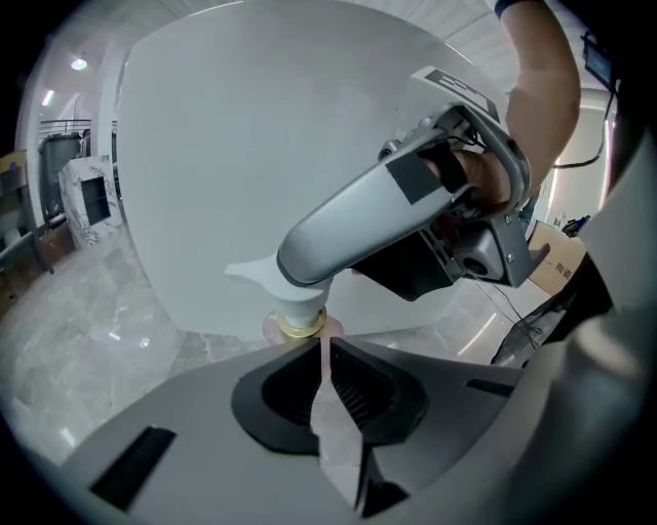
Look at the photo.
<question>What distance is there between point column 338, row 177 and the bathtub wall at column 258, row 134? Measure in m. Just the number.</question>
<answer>0.102</answer>
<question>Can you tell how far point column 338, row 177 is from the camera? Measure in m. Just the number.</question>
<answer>0.169</answer>
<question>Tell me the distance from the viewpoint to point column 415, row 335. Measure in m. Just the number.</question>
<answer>0.341</answer>
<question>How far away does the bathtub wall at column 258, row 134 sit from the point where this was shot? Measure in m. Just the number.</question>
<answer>0.130</answer>
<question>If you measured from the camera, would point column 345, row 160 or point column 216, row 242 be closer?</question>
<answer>point column 345, row 160</answer>
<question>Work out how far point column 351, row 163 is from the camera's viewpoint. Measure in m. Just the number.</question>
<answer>0.162</answer>
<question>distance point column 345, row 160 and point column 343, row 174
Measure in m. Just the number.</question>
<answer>0.017</answer>
